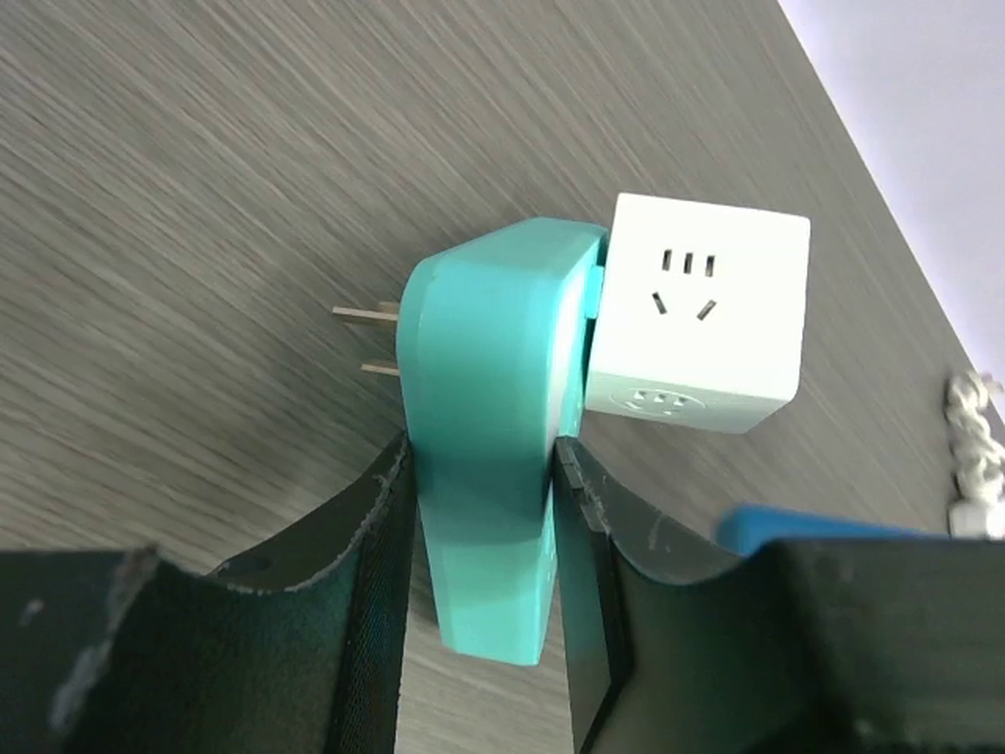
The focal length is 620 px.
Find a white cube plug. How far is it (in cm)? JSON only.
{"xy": [696, 346], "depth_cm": 17.1}
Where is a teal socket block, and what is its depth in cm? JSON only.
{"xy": [497, 313], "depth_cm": 11.6}
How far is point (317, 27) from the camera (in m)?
0.197
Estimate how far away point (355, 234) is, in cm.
19.9
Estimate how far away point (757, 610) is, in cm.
4.3
